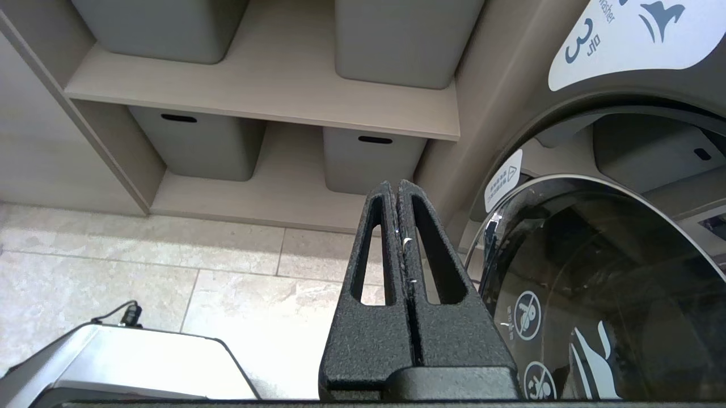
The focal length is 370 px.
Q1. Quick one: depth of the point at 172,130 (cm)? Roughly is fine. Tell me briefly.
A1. I'd estimate 85 cm.

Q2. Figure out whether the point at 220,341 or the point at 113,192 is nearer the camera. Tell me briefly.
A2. the point at 220,341

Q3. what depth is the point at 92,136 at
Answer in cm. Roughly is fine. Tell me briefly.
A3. Roughly 73 cm.

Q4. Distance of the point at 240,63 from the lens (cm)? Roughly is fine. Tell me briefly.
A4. 72 cm, roughly.

